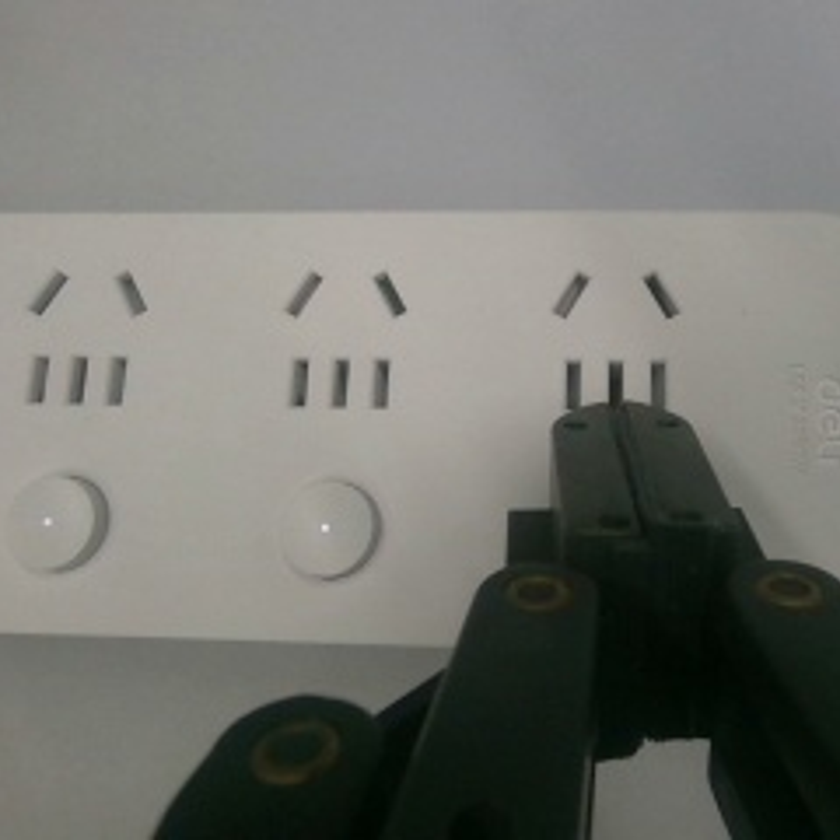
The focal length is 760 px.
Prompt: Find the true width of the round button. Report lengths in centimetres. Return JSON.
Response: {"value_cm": 1.4}

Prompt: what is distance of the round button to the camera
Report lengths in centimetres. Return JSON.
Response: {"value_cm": 11.2}

